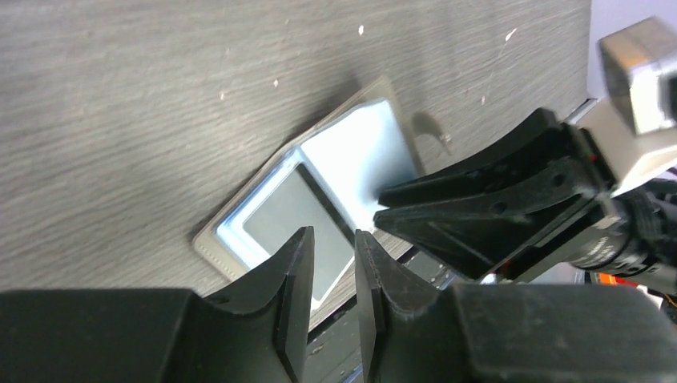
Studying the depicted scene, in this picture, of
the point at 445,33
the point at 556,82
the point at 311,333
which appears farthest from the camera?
the point at 556,82

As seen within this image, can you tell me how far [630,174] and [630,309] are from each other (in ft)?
0.58

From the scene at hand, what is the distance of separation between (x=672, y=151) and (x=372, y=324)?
0.18 metres

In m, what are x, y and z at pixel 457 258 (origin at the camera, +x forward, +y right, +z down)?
(0.234, 0.081, 0.045)

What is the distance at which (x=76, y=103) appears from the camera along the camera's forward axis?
14.6cm

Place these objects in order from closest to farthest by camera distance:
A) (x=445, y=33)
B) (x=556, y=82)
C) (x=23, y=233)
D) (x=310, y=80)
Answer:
(x=23, y=233), (x=310, y=80), (x=445, y=33), (x=556, y=82)

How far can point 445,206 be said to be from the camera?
21.3 centimetres

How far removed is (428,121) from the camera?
30.9 cm

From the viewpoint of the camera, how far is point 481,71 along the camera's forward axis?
355 mm

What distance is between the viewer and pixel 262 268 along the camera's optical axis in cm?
9.7

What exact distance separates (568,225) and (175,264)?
8.22 inches

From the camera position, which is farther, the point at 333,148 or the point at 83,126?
the point at 333,148

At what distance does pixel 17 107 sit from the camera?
0.14 metres

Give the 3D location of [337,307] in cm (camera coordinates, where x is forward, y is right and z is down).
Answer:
(27.0, 0.0, 9.1)

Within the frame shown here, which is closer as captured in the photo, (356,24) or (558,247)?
(558,247)

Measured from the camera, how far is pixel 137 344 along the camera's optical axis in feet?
0.10

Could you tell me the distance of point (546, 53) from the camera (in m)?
0.46

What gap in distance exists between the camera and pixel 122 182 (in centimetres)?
16.1

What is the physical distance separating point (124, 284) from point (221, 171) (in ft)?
0.24

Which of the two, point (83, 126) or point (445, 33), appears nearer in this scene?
point (83, 126)

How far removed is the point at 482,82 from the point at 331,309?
0.28 m

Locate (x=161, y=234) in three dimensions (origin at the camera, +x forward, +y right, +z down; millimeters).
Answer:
(176, -91, 22)

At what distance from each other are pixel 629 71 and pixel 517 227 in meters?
0.09
